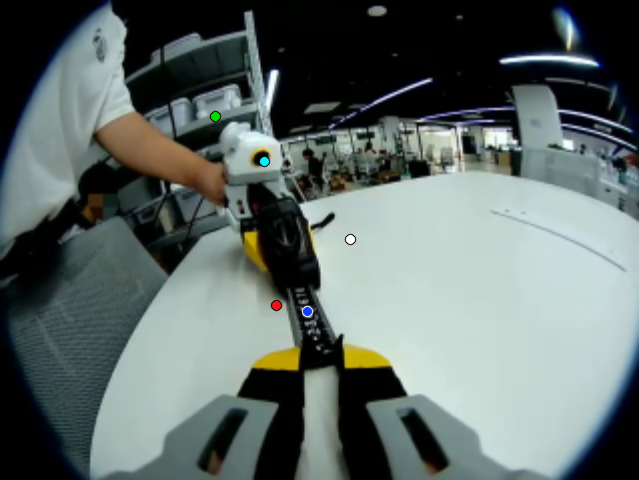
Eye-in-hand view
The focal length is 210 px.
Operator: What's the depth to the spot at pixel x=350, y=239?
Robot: ~29.5 centimeters
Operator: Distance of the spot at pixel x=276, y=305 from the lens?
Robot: ~18.5 centimeters
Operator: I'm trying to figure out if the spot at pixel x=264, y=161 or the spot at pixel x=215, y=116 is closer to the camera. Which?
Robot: The spot at pixel x=264, y=161
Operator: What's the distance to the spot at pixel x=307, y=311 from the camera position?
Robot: ~14.8 centimeters
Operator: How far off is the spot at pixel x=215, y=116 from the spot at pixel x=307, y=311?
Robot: ~108.4 centimeters
